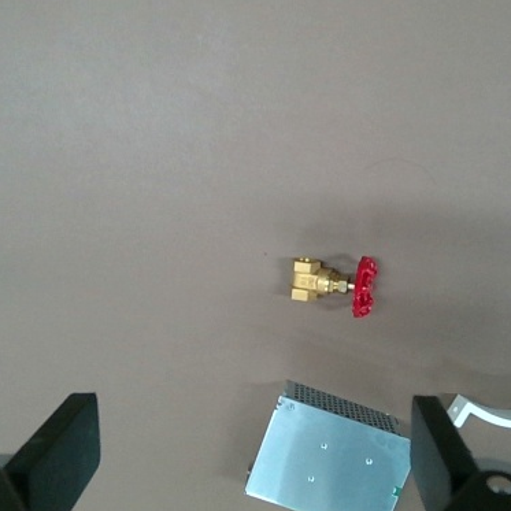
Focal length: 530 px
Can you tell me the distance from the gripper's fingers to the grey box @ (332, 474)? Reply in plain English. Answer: The Euclidean distance from the gripper fingertips to the grey box @ (332, 474) is 34.1 centimeters.
